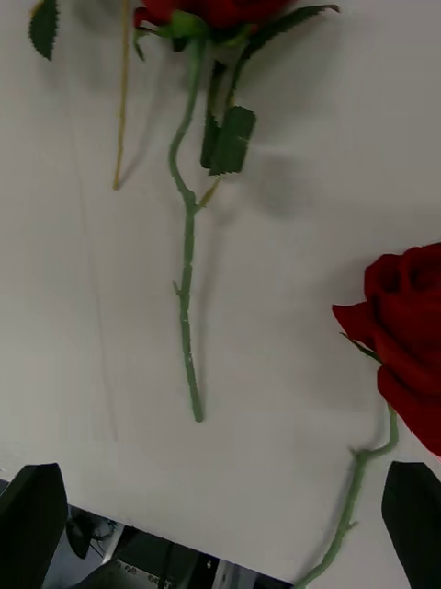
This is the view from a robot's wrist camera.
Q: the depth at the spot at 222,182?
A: It's about 0.218 m away.
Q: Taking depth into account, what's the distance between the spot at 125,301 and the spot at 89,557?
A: About 2.063 m.
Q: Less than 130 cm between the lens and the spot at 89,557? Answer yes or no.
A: no
